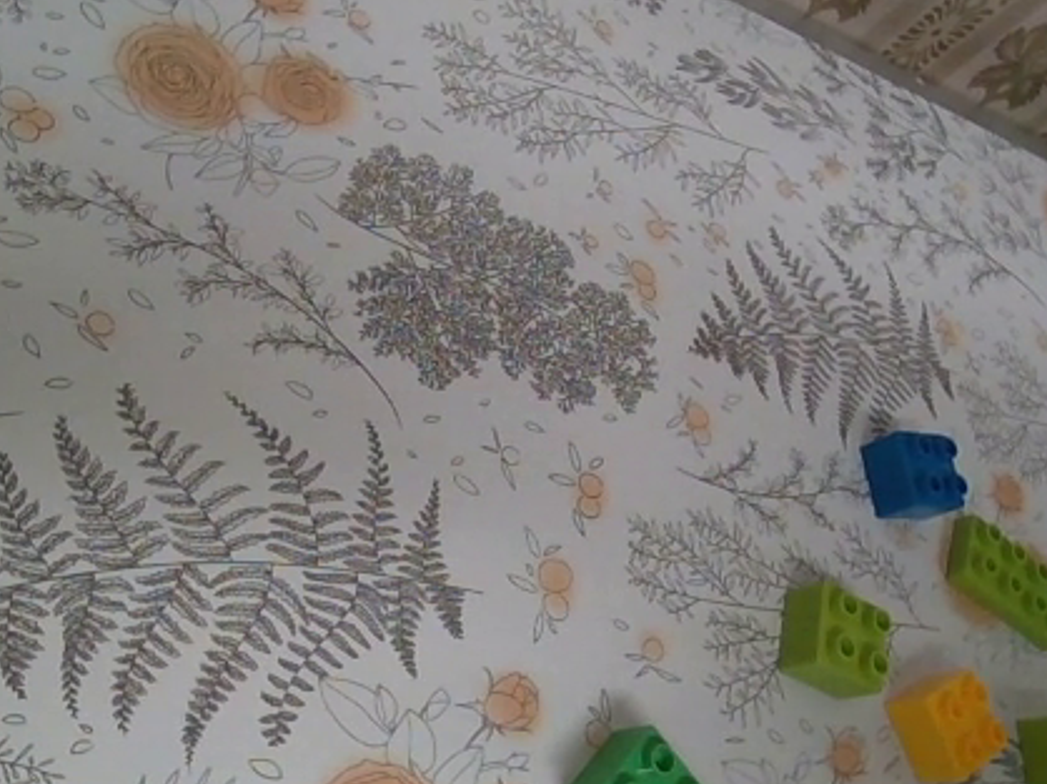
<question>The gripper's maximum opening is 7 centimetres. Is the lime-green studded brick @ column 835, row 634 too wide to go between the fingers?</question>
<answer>no</answer>
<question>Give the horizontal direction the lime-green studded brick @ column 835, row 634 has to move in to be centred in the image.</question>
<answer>left</answer>
